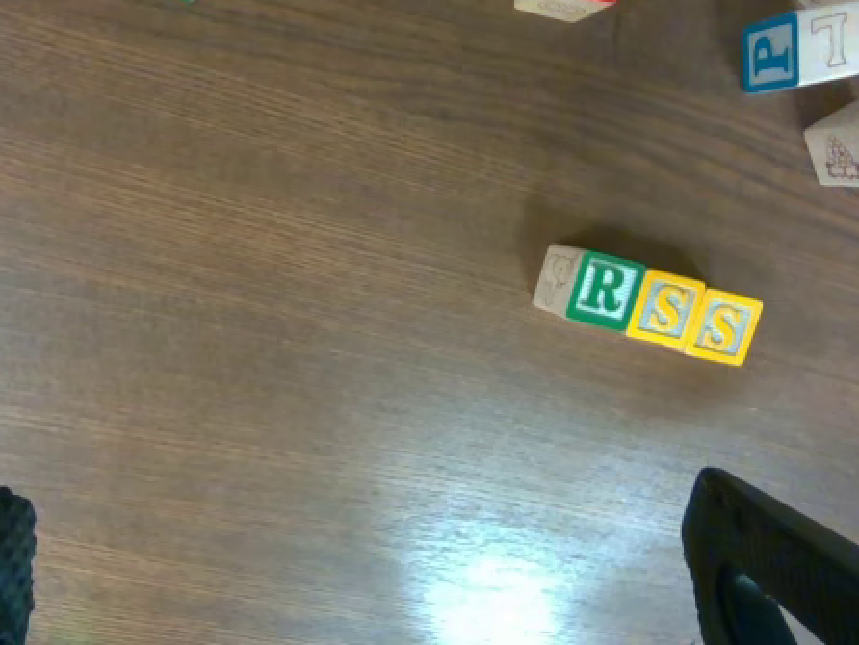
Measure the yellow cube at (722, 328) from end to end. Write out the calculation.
Physical span ~ 2.9 cm
Edge pixels: (714, 360), (732, 295)
Apparent span = sqrt((732 - 714)**2 + (360 - 295)**2) = 67 px
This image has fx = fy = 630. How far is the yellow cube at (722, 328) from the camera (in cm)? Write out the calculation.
Distance = focal length * physical span / apparent span = 630 * 2.9 / 67 = 27.3 cm
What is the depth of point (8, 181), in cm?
24.9
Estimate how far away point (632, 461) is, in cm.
31.5
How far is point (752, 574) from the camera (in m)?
0.07
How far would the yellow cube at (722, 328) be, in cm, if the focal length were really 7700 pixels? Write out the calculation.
Distance = focal length * physical span / apparent span = 7700 * 2.9 / 67 = 333.3 cm
